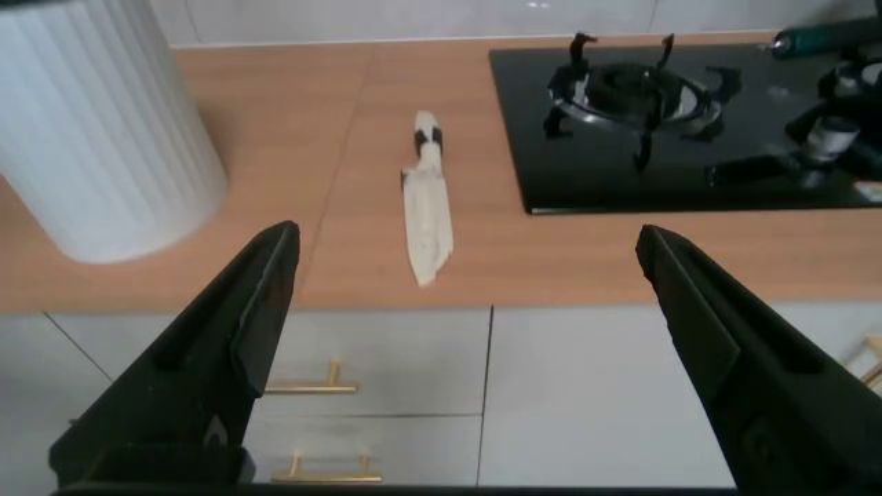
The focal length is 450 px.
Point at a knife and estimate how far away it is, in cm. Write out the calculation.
Location: (429, 214)
Endpoints: (404, 200), (448, 196)
Span in pixels = √((448 − 404)² + (200 − 196)²) = 44 px
Real span ≈ 4.1 cm
Distance = focal length × real span / span in pixels = 450 × 4.1 / 44 = 41.9 cm
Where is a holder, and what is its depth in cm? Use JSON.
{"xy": [95, 124], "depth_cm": 32.2}
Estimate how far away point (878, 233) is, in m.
0.386
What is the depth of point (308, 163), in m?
0.483
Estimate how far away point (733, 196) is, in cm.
42.4
